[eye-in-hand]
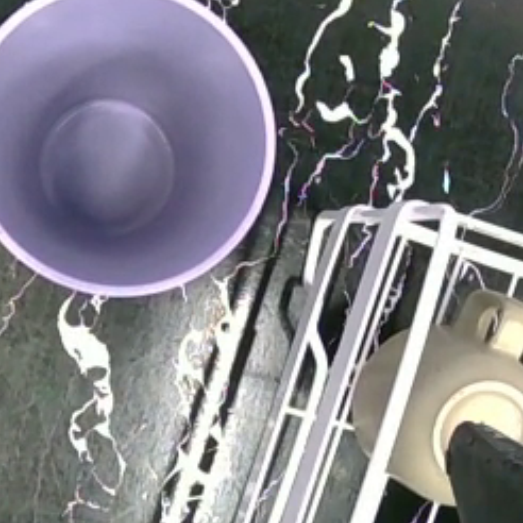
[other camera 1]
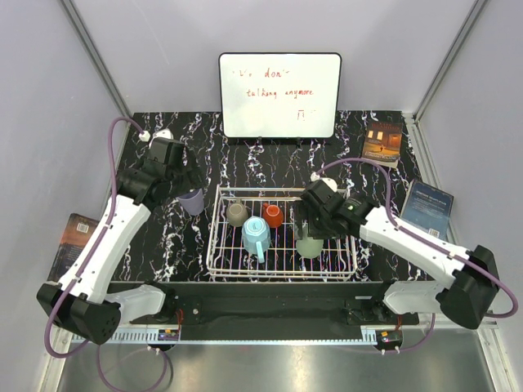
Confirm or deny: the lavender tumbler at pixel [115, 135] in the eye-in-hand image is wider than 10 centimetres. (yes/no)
no
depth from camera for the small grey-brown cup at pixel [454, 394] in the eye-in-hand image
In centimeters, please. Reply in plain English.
The range from the camera to the small grey-brown cup at pixel [454, 394] in the eye-in-hand image is 28.9 centimetres.
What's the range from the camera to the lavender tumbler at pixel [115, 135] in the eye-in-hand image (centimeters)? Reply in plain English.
The camera is separated from the lavender tumbler at pixel [115, 135] in the eye-in-hand image by 35.2 centimetres.
